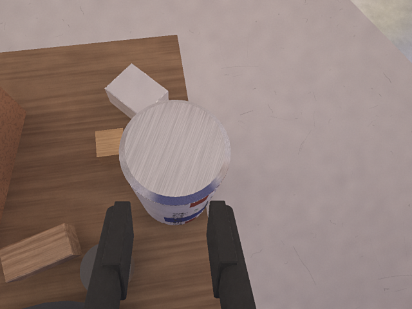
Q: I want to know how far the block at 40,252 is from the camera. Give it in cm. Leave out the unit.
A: 22.9
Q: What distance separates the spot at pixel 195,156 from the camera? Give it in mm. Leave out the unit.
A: 170
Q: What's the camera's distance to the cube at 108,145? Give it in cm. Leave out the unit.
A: 26.7
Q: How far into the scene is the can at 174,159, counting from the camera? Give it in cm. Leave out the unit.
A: 16.9
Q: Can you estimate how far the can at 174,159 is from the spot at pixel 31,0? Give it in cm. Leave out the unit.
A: 32.0
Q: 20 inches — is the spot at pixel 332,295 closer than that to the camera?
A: Yes
